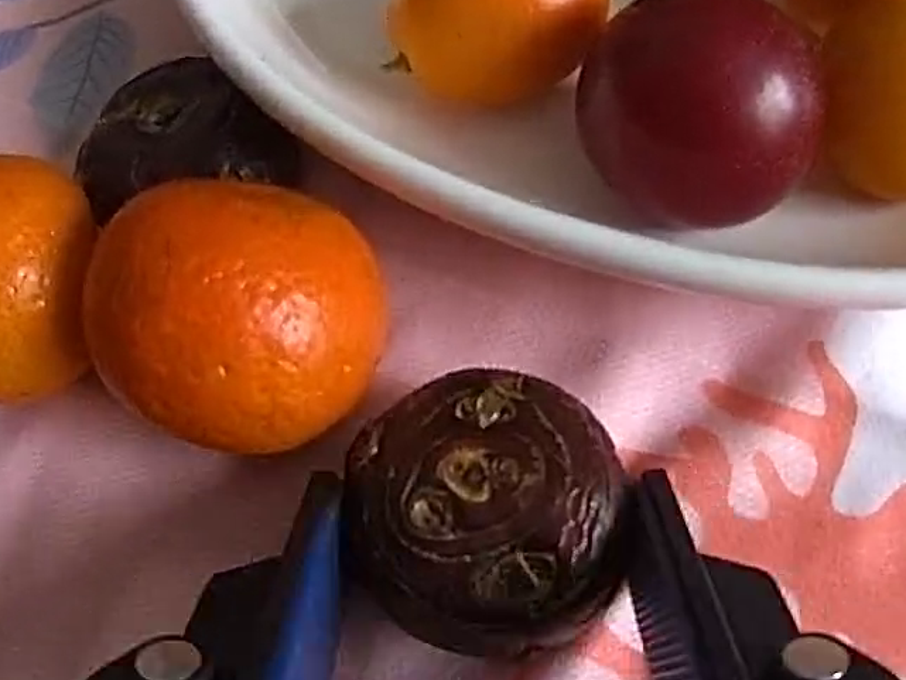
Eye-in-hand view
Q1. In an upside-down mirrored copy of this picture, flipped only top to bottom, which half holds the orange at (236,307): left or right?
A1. left

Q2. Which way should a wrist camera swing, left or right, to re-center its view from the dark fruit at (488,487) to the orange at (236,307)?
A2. left

